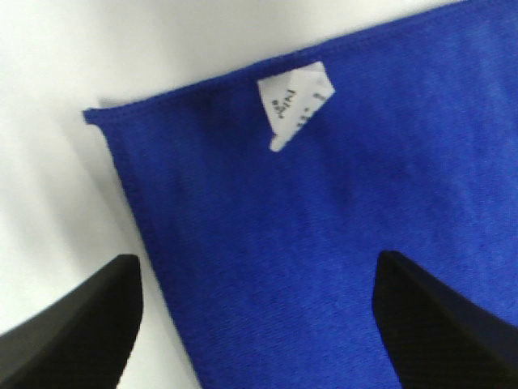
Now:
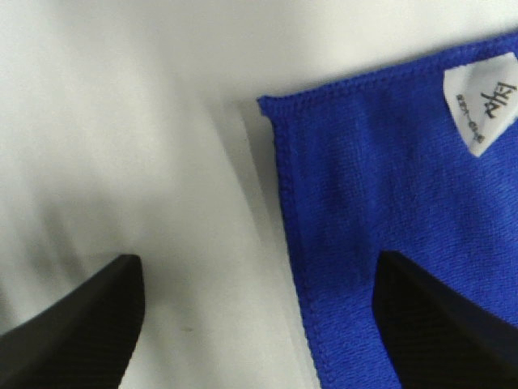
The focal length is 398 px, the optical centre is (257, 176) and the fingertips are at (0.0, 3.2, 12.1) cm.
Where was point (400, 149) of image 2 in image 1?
[233, 148]
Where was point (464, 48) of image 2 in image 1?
[272, 60]
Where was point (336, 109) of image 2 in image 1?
[168, 117]
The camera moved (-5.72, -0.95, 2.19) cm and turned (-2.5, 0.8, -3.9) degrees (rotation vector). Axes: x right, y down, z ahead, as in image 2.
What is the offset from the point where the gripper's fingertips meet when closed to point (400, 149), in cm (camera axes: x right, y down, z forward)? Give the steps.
Same point in image 1: (233, 148)
Lens distortion: small
Corrected for the turn = (233, 148) rotated by (2.5, -0.8, 3.9) degrees = (230, 129)
Disparity in x = 230 - 400 = -170 px
Pixels from centre = 230 - 257 = -27 px
Depth = (focal length · move right - pixels from centre · move ahead) / disparity = (398 · (-5.72) - (-27) · 2.19) / (-170) = (-2276.56 - (-59.13)) / (-170) = -2217.43 / (-170) = 13.0 cm
Right of the camera = (x - centre x) · depth / focal length = (400 - 257) · 13.0 / 398 = 4.7 cm
Down from the camera = (y - centre y) · depth / focal length = (149 - 176) · 13.0 / 398 = -0.9 cm
Offset = (right, down, depth) - fingertips = (4.7, -0.9, 13.0) - (0.0, 3.2, 12.1) = (4.7, -4.1, 0.9) cm
Would closing now pinch that exact spot? no
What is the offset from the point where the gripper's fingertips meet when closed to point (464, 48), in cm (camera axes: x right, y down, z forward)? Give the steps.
Same point in image 1: (272, 60)
Lens distortion: small
Corrected for the turn = (272, 60) rotated by (2.5, -0.8, 3.9) degrees = (275, 42)
Disparity in x = 275 - 464 = -189 px
Pixels from centre = 275 - 257 = 18 px
Depth = (focal length · move right - pixels from centre · move ahead) / disparity = (398 · (-5.72) - 18 · 2.19) / (-189) = (-2276.56 - 39.42) / (-189) = -2315.98 / (-189) = 12.3 cm
Right of the camera = (x - centre x) · depth / focal length = (464 - 257) · 12.3 / 398 = 6.4 cm
Down from the camera = (y - centre y) · depth / focal length = (48 - 176) · 12.3 / 398 = -4.0 cm
Offset = (right, down, depth) - fingertips = (6.4, -4.0, 12.3) - (0.0, 3.2, 12.1) = (6.4, -7.2, 0.2) cm
Would closing now pinch that exact spot? no
